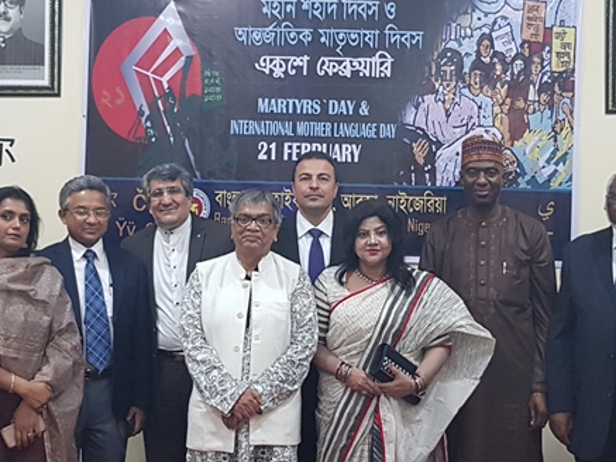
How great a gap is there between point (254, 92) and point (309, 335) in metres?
1.47

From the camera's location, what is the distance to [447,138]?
14.4ft

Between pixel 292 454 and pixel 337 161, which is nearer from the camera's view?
pixel 292 454

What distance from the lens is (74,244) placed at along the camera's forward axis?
12.3ft

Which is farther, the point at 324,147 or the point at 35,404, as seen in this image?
the point at 324,147

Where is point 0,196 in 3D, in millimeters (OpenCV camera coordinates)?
(-1091, -123, 3499)

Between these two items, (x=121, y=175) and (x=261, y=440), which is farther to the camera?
(x=121, y=175)

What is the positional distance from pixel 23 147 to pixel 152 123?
625 mm

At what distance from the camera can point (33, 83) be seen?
454 centimetres

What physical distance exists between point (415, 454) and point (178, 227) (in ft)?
4.41

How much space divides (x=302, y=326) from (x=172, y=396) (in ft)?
2.35

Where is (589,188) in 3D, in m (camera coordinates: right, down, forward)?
(1.28, -0.19, 4.32)

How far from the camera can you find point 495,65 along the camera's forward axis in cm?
435

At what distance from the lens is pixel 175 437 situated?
384 cm

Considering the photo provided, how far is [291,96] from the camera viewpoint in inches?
175

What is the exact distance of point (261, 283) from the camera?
11.3 ft

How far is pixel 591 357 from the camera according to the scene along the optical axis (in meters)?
3.51

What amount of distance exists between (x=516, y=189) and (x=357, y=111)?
2.65ft

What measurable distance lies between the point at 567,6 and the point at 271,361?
7.12 feet

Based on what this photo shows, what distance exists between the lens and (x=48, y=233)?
181 inches

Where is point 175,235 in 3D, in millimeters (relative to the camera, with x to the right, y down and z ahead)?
(-540, 20, 3993)
